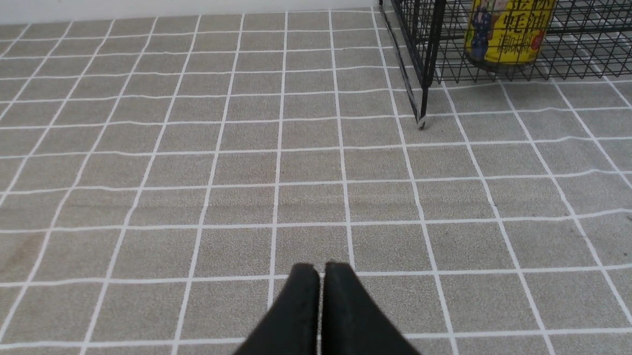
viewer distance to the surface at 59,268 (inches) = 11.5
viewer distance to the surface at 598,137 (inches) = 14.9
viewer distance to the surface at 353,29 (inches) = 21.2
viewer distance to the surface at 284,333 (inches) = 3.2
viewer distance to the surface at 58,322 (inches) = 10.4
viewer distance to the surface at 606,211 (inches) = 12.5
